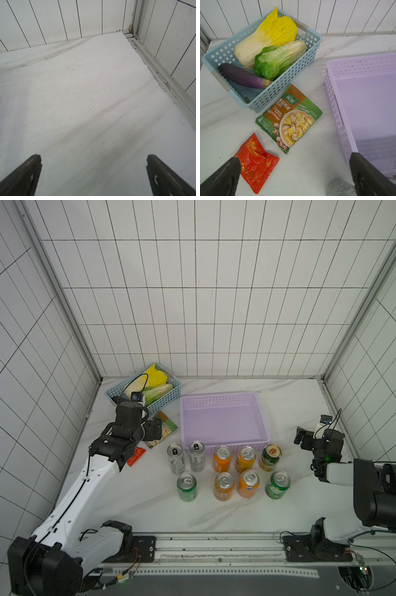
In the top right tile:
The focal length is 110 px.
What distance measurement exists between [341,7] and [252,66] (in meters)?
0.365

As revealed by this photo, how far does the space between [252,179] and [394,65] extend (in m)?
0.493

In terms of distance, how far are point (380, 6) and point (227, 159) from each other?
0.669 meters

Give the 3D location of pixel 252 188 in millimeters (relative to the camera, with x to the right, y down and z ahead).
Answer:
(-102, 189, 234)

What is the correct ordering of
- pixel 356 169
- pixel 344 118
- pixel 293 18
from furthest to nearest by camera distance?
pixel 293 18, pixel 344 118, pixel 356 169

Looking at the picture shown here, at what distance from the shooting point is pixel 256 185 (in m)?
0.238

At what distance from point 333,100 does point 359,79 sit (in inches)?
5.68

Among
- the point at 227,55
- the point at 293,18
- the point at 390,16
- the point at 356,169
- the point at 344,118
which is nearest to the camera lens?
the point at 356,169

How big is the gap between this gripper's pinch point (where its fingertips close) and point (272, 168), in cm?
20.1

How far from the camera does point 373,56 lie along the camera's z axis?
0.317m

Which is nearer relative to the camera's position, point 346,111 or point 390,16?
point 346,111

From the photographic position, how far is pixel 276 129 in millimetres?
288

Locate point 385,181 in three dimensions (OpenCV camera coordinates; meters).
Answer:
(0.050, 0.045, 0.067)

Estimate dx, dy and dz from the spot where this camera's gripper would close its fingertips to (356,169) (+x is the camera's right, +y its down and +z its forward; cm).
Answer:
(5.1, -0.1, -1.0)

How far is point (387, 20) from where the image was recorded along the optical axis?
1.544 feet

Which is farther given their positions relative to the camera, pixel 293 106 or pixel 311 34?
pixel 311 34

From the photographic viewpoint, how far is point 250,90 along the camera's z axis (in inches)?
13.03

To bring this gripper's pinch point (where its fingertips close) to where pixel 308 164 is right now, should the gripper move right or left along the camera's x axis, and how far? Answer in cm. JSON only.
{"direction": "right", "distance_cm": 3.3}

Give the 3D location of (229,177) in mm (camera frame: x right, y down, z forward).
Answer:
(-51, 55, 76)

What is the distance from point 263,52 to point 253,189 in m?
0.325

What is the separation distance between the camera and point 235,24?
1.331ft

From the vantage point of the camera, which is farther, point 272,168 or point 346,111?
point 346,111

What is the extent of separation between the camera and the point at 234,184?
0.271ft

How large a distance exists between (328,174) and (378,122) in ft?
0.630

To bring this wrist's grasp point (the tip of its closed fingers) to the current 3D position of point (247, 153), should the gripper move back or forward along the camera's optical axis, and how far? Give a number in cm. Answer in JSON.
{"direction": "forward", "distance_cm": 15.2}

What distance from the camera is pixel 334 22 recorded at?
1.466ft

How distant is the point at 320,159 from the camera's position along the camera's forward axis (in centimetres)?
28.2
